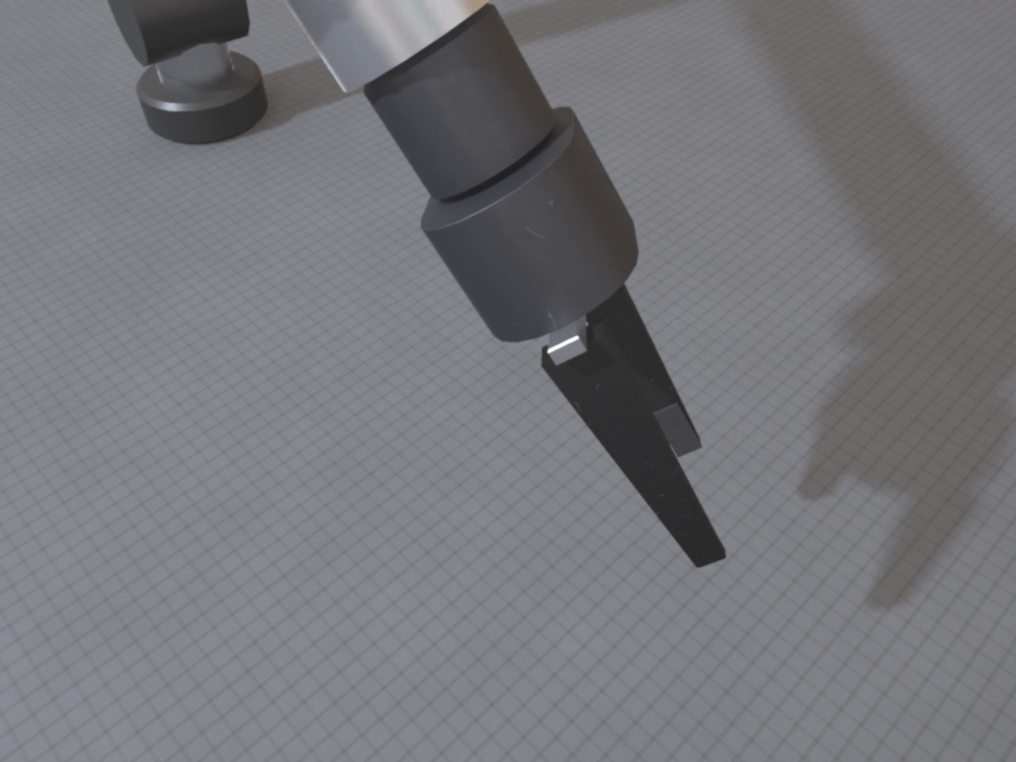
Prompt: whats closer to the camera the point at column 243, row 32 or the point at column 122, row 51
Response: The point at column 243, row 32, I think.

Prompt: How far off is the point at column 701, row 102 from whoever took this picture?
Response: It's roughly 71.5 cm from the lens.

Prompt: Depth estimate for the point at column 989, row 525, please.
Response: Roughly 43.1 cm from the viewpoint.

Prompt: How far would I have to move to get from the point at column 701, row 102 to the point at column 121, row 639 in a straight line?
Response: Estimated: 58.7 cm.

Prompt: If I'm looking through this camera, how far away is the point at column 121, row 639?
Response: Estimated at 39.2 cm.

